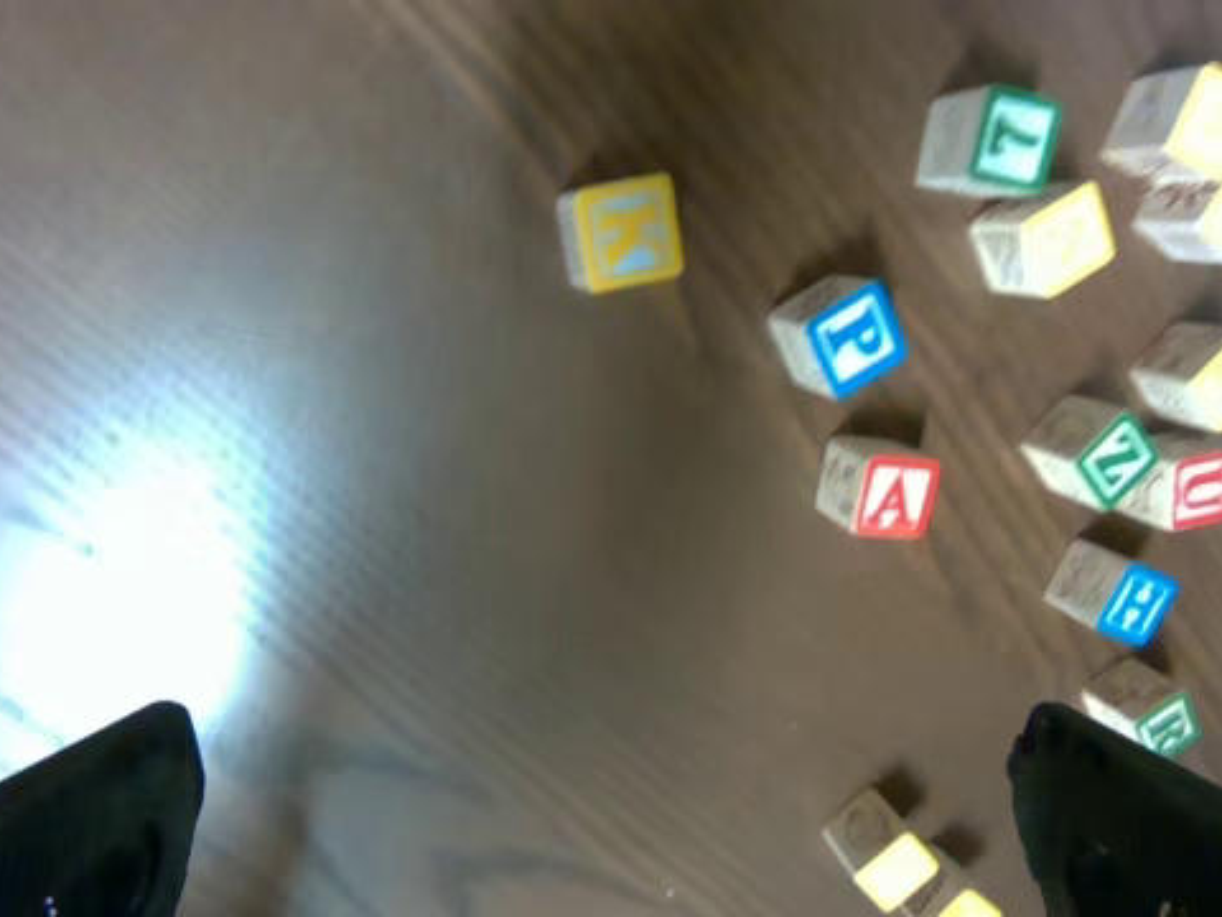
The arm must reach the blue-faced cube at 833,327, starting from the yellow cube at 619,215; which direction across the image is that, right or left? Right
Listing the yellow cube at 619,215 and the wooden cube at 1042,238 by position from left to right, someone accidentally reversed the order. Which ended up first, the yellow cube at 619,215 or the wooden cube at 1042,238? The wooden cube
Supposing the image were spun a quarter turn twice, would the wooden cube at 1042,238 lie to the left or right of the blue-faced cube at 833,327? Left
